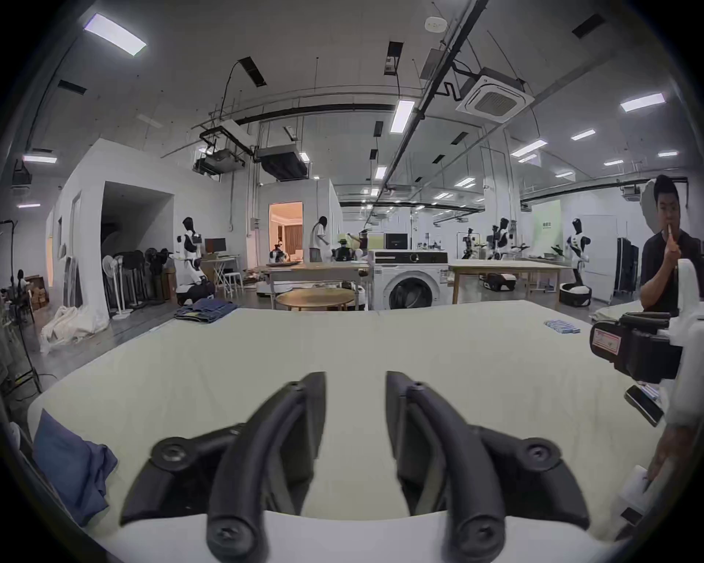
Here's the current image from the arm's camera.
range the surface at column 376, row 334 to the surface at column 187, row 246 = 3.642 m
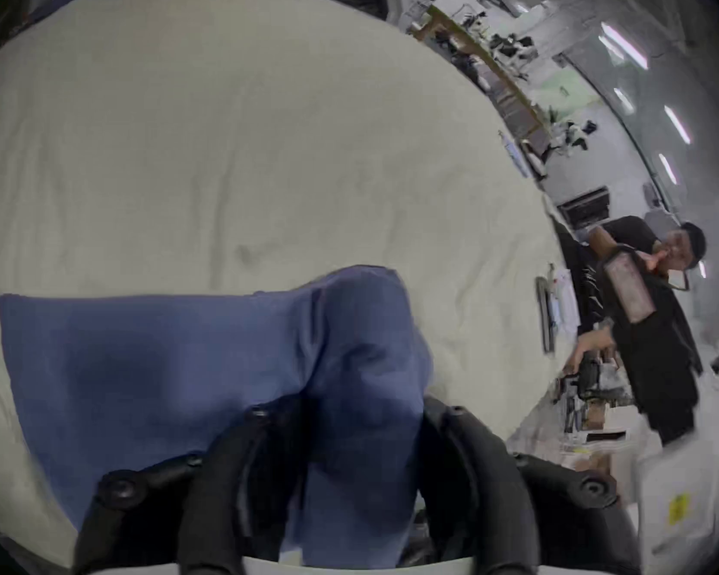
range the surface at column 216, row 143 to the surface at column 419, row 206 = 0.197 m
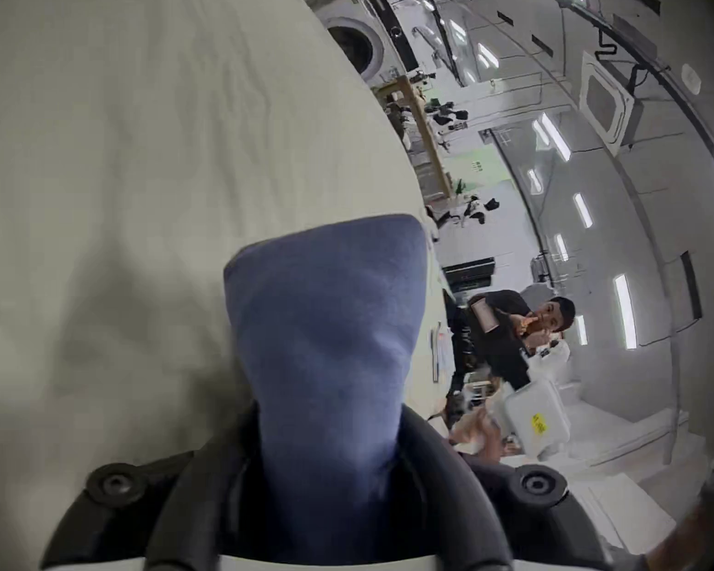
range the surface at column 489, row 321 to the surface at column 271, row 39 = 1.449 m
